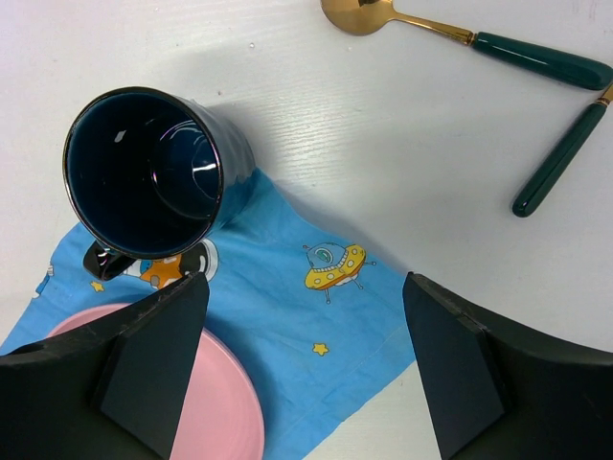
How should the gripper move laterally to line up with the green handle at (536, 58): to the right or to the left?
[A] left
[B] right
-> B
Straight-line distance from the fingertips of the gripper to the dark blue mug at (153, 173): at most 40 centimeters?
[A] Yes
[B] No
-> A
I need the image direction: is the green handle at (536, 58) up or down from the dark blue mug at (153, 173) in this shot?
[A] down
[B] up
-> B
